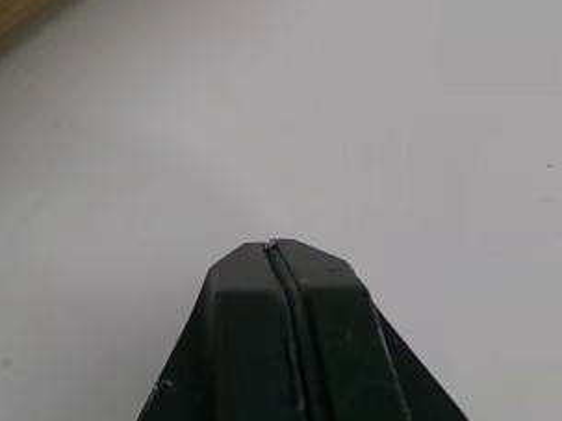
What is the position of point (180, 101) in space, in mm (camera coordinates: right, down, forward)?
(-18, -19, 127)

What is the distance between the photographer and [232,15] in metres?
0.14

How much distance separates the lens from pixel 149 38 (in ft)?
0.43

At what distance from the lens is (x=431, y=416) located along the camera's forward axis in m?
0.07

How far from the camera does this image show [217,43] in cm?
13.5

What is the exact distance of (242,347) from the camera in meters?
0.07

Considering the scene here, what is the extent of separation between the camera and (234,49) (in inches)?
5.36

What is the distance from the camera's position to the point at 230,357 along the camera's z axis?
6.7cm

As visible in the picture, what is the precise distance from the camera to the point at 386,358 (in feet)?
0.22

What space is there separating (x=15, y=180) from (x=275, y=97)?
4.9 cm

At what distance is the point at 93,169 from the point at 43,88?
1.8 cm

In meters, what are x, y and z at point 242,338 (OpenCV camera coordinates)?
(-0.004, 0.012, 0.069)

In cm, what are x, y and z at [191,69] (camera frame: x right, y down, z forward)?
(-1.6, -2.6, 13.1)

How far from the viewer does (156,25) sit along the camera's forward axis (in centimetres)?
13.4

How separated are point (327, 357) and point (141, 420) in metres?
0.02
